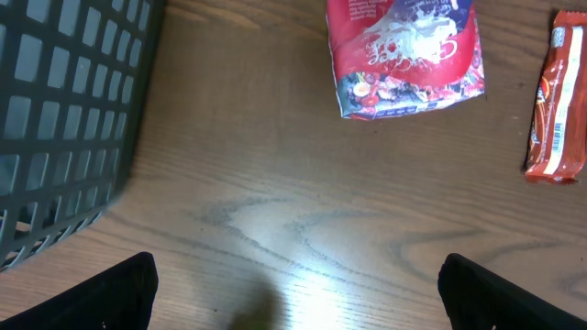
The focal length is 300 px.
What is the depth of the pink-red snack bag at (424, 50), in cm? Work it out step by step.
Actual span ≈ 13.4 cm
Opposite edges: (333, 61), (480, 44)
Apparent span = √((480 − 333)² + (61 − 44)²) = 148 px
Depth = focal length × actual span ÷ apparent span = 300 × 13.4 ÷ 148 = 27.2 cm
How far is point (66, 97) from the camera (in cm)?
21.2
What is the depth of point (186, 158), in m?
0.344
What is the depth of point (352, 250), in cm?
34.0
